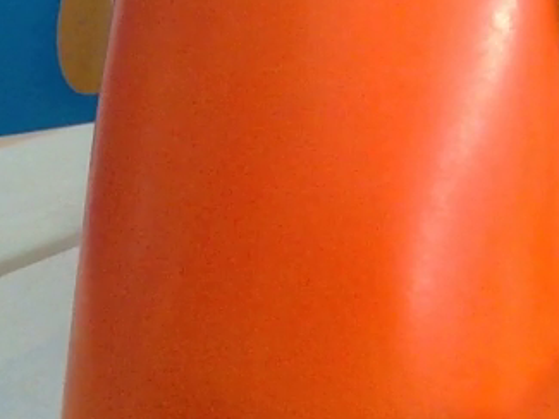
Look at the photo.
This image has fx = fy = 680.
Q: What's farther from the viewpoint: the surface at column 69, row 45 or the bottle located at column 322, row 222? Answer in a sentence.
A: Of the surface at column 69, row 45 and the bottle located at column 322, row 222, the one farther from the camera is the surface at column 69, row 45.
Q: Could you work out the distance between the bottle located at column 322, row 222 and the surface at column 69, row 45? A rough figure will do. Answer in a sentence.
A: distance from the bottle located at column 322, row 222 to the surface at column 69, row 45 is roughly 63 centimeters
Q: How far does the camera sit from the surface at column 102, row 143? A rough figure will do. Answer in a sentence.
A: Measured from the camera, the surface at column 102, row 143 is 7 centimeters away.
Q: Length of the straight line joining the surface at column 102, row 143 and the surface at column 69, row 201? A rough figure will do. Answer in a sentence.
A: The distance from the surface at column 102, row 143 to the surface at column 69, row 201 is 67 centimeters.
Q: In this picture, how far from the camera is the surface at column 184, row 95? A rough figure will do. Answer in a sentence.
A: Looking through the camera, the surface at column 184, row 95 is about 6 centimeters away.
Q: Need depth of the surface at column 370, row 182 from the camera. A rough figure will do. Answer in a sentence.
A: The range from the camera to the surface at column 370, row 182 is 5 centimeters.
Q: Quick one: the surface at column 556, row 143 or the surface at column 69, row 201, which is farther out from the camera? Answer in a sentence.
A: Out of the surface at column 69, row 201 and the surface at column 556, row 143, the one further from the camera is the surface at column 69, row 201.
